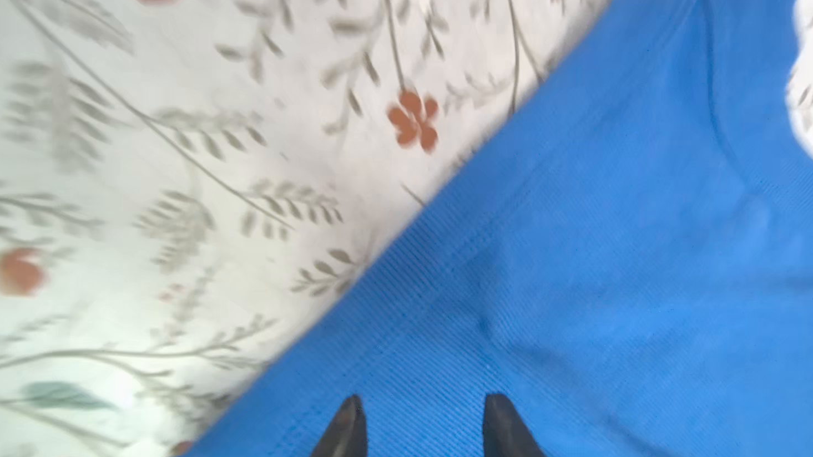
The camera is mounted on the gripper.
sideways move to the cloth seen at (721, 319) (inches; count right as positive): 5.0
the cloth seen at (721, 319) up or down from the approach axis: down
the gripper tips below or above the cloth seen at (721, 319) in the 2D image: below
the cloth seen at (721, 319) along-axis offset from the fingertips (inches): 2.4
